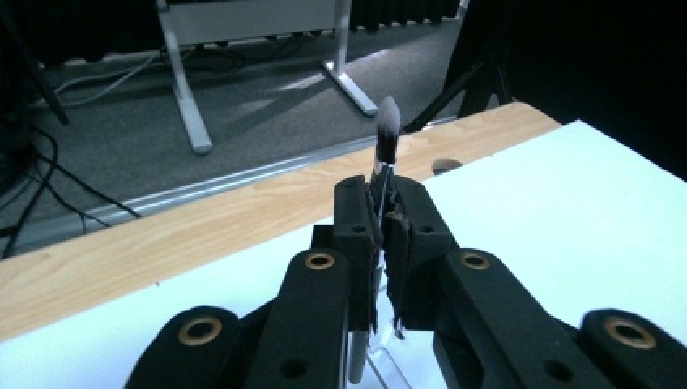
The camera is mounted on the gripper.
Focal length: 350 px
**How far away does the spot at pixel 640,94 sit from the point where this was shot? Answer in cm.**
100.1

**Compare the depth of the spot at pixel 384,200 and the spot at pixel 407,119. Which is farther?**
spot at pixel 407,119

**how far away is the spot at pixel 465,70 from the camera in this shot
Answer in cm.**
144.8

**In this picture, how far from the camera is the spot at pixel 462,208? Answer in cm.**
38.2

**Tell me the distance from the viewpoint to the spot at pixel 378,363. Answer in cm.**
25.9

**The spot at pixel 78,265: less than 50 cm from camera?**
yes

**Could you tell me how far apart the spot at pixel 78,265 and the spot at pixel 640,94 really are? Answer in cm.**
133.7

